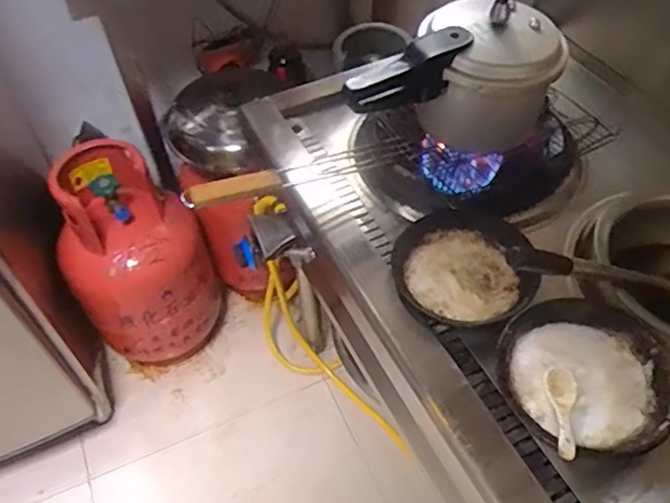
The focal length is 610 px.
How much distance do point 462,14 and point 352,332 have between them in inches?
32.71

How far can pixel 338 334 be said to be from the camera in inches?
60.11

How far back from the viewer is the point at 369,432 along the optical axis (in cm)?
147.8

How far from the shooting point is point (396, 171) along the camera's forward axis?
0.901 meters

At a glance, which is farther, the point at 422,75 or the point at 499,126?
the point at 499,126

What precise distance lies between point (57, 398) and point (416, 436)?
79.9cm

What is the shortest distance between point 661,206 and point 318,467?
0.984 metres

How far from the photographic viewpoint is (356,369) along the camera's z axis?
1.529 metres

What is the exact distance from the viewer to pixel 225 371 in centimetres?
165.7

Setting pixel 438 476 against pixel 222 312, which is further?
pixel 222 312

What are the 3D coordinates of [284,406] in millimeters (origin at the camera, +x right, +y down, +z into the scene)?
(-130, 400, 1582)

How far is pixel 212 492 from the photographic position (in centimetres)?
147.1

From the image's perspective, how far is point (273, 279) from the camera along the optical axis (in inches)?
63.71

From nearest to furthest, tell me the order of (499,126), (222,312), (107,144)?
(499,126), (107,144), (222,312)

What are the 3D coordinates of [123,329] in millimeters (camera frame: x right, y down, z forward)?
(-500, 185, 1449)

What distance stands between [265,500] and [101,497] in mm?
395

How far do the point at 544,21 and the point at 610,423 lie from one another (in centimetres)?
53.6

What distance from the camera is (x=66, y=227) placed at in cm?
130.0

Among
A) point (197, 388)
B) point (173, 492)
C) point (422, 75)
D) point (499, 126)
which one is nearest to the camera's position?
point (422, 75)

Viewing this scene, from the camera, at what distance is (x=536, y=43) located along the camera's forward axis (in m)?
0.810

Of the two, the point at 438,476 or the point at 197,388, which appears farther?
the point at 197,388

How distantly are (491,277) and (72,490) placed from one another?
3.884 feet

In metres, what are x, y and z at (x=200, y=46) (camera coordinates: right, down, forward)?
(-0.402, -0.613, 1.833)
